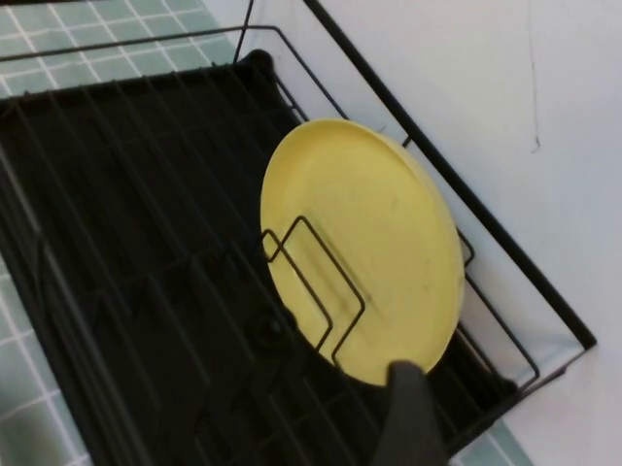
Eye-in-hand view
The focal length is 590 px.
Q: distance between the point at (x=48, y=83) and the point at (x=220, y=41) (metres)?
0.21 metres.
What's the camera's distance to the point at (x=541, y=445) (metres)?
0.51 metres.
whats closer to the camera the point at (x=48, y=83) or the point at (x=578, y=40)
The point at (x=578, y=40).
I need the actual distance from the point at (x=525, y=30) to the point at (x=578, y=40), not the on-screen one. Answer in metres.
0.04 metres.
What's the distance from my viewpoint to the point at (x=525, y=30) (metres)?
0.44 metres.
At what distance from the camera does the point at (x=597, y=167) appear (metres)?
0.42 metres.
